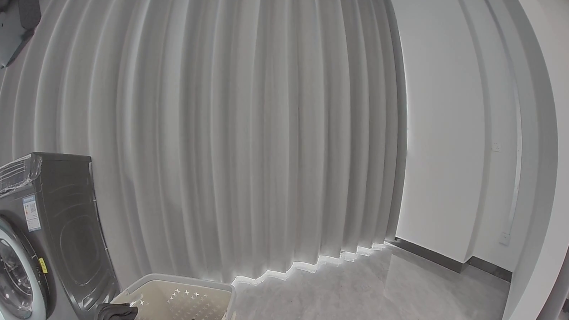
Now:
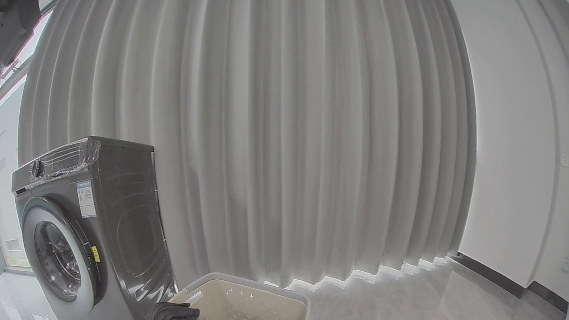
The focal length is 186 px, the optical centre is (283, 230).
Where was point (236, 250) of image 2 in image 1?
[177, 253]
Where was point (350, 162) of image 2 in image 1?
[279, 162]
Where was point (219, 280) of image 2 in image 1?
[157, 281]
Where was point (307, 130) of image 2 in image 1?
[236, 134]
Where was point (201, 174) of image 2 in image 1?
[137, 181]
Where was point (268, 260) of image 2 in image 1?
[209, 259]
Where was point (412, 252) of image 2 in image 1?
[349, 241]
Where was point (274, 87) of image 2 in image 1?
[204, 94]
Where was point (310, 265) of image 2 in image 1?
[250, 261]
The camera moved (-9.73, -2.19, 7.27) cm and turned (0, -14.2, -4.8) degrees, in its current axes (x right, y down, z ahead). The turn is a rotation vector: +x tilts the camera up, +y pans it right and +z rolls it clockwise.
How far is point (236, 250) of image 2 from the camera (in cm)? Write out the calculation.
In image 1: (177, 253)
Lens distortion: too large to triangulate
Estimated depth ≈ 102.5 cm
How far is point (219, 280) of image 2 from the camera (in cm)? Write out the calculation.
In image 1: (157, 281)
Lens distortion: too large to triangulate
Estimated depth ≈ 61.9 cm
